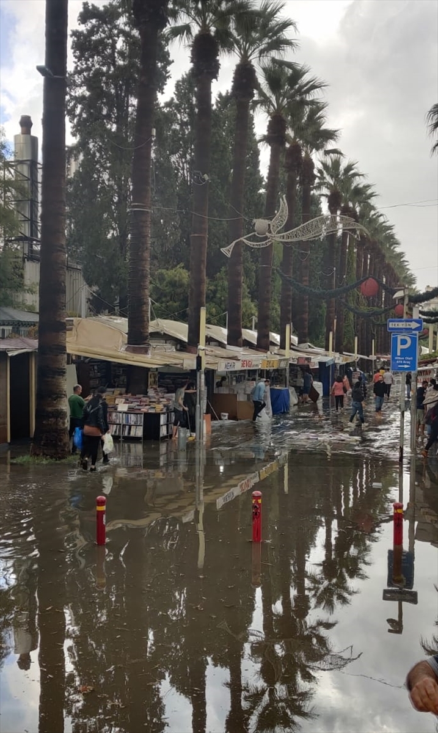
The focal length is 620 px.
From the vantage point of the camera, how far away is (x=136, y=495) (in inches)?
442

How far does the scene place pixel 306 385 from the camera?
3284 centimetres

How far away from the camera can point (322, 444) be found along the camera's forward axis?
1816cm

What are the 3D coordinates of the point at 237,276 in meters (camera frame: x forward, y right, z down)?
(27.38, 0.81, -3.99)

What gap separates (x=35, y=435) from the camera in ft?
47.4

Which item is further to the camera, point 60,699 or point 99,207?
point 99,207

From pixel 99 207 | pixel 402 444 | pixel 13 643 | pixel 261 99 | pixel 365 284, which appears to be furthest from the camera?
pixel 99 207

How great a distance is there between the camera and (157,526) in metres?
9.29

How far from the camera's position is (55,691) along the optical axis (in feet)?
15.7

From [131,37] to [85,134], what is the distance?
6.52 m

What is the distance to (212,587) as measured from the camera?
699cm

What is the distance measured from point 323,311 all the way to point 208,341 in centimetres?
3163

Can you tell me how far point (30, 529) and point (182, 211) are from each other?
3525 centimetres

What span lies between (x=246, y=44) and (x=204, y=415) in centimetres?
1679

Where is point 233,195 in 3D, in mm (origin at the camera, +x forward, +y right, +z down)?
(27078, 643, -7514)

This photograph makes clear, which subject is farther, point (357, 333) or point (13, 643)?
point (357, 333)

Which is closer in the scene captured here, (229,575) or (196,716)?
(196,716)

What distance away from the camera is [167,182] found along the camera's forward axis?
129ft

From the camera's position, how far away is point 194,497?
1114 cm

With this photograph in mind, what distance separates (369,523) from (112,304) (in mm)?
30779

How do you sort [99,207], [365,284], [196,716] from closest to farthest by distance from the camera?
[196,716] < [365,284] < [99,207]

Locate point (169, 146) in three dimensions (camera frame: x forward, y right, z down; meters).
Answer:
(42.25, -3.39, -15.07)

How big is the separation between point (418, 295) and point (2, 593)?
16.4 metres
